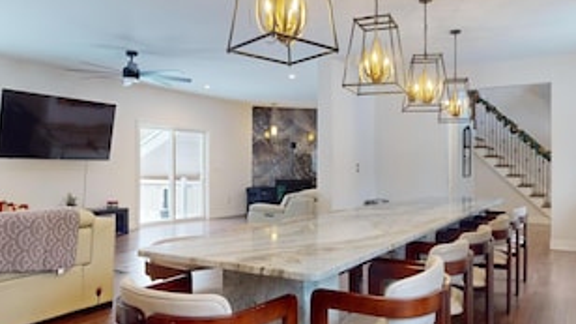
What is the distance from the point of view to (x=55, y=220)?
11.5 feet

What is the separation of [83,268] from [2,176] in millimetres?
3983

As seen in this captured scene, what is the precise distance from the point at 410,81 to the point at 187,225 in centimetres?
631

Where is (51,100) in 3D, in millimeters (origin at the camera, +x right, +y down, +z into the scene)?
(-3317, -874, 7111)

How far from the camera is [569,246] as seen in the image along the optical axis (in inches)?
229

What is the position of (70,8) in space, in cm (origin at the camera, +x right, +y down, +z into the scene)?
(-202, -144, 470)

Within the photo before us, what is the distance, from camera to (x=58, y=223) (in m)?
3.52

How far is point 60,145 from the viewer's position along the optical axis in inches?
287

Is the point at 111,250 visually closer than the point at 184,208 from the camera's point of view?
Yes

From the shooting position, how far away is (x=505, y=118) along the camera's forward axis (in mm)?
9230

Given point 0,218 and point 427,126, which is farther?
point 427,126

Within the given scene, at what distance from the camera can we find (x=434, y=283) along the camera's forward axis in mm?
1713

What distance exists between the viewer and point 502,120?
29.8ft

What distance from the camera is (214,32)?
5.42 m

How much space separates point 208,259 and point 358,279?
116cm

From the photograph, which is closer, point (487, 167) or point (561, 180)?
point (561, 180)

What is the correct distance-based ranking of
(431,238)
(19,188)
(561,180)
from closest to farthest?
(431,238) → (561,180) → (19,188)

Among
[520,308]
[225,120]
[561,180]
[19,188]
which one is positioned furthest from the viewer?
[225,120]

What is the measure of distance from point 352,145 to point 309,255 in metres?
5.12

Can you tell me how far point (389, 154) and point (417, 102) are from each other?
10.9 feet

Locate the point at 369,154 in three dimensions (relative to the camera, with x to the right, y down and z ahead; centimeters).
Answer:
(131, -11, 737)

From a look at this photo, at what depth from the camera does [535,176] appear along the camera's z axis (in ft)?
28.9

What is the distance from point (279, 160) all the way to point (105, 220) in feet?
25.3
